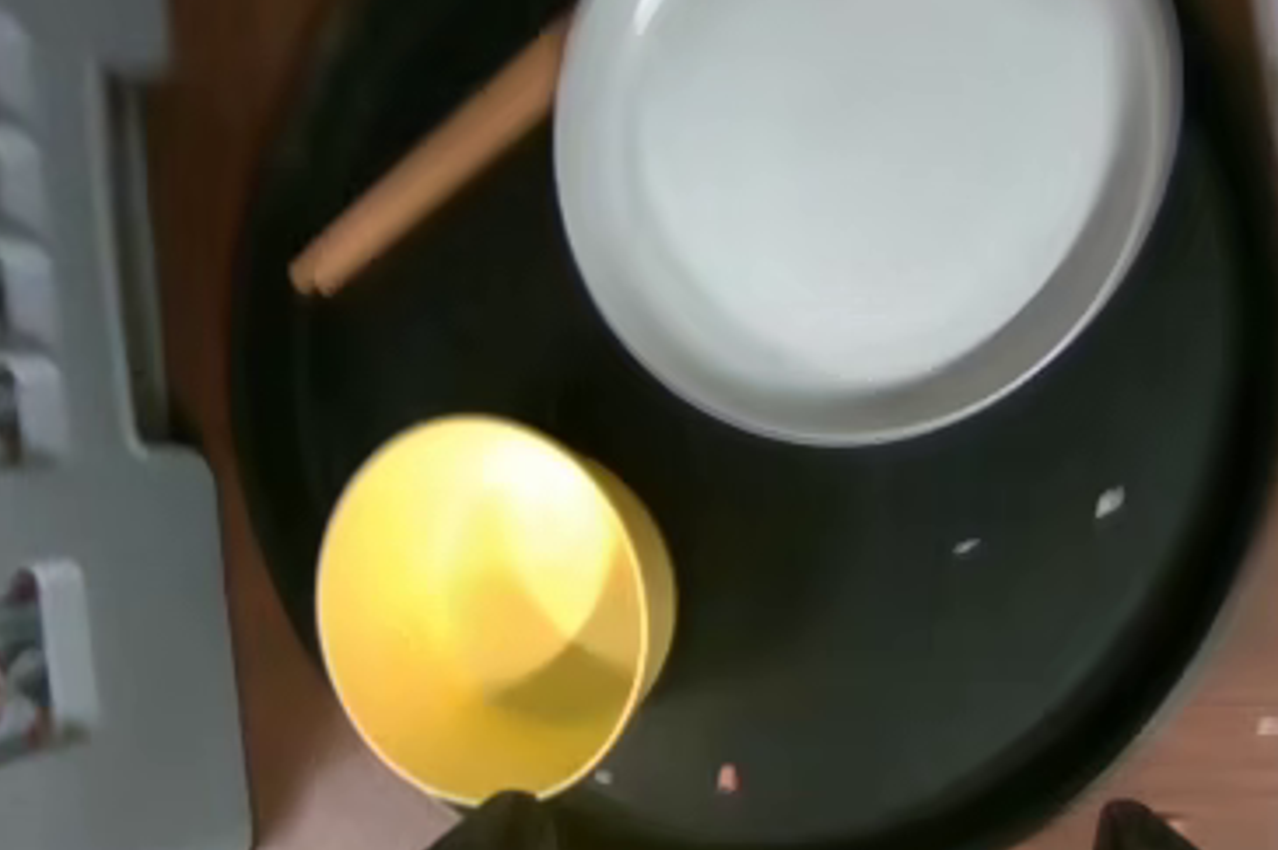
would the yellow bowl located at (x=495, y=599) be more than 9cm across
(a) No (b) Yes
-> b
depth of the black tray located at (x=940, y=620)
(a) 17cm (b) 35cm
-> b
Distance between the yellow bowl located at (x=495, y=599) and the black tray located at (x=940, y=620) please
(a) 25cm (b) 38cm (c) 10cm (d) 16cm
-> d
